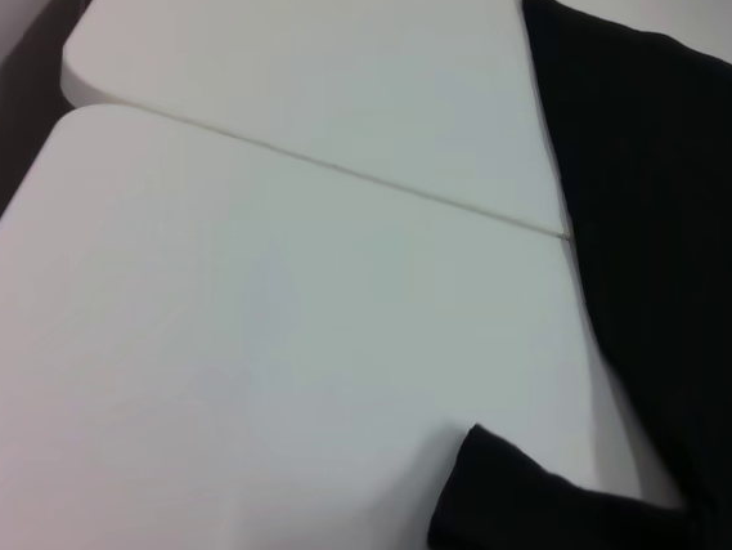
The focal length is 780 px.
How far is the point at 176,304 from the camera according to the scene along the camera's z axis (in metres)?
0.280

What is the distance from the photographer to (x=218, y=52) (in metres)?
0.403

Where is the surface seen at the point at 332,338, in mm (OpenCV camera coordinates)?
(-13, 24, 294)

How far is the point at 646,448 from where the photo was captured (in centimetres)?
31.1

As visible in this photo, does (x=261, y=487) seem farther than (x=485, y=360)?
No

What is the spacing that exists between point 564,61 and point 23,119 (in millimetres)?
341

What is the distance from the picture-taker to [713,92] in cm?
57.8

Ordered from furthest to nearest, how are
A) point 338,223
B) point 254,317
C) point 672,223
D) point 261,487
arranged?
1. point 672,223
2. point 338,223
3. point 254,317
4. point 261,487

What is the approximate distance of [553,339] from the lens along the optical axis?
337 mm

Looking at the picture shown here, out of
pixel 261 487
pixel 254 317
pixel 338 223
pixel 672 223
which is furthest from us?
pixel 672 223

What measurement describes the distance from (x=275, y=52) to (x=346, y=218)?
5.02 inches

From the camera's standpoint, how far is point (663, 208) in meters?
0.441

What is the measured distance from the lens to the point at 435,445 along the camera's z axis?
0.905ft

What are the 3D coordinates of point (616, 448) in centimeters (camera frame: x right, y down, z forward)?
(9.6, 6.7, 30.5)

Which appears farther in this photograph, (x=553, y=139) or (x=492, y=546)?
(x=553, y=139)

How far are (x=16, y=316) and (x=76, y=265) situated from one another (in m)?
0.030

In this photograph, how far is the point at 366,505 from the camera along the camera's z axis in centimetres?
24.9

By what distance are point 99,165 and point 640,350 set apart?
0.796 ft

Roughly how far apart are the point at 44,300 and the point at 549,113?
1.057ft

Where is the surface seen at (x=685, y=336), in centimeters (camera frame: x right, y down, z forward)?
(14.6, 2.8, 36.7)

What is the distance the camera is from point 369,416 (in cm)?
27.5

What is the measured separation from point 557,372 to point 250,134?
0.570 ft

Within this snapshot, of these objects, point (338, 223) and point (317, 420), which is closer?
point (317, 420)
